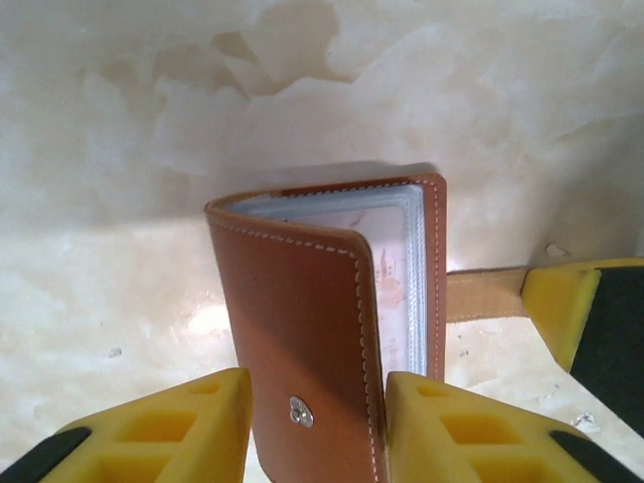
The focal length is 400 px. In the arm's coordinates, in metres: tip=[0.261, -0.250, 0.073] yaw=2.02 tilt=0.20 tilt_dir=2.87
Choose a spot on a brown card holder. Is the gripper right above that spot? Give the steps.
Brown card holder: at (303, 302)
Going straight down, the gripper lands at: (315, 372)
Error right in the picture ≈ -0.002 m
Error up in the picture ≈ 0.019 m
Picture right, in the arm's axes = (cos(yaw), sin(yaw)) = (cos(2.02), sin(2.02)) = (-0.434, 0.901)
Picture up, in the arm's axes = (-sin(yaw), cos(yaw)) = (-0.901, -0.434)
Move = error right * picture right + error up * picture up = -0.002 * (-0.434, 0.901) + 0.019 * (-0.901, -0.434) = (-0.016, -0.010) m
Target = tip + move = (0.261, -0.250) + (-0.016, -0.010) = (0.245, -0.260) m
Length of the move = sqrt((-0.016)^2 + (-0.010)^2) = 0.019 m
Lined up (within 0.02 m)? 0.019 < 0.02, so yes
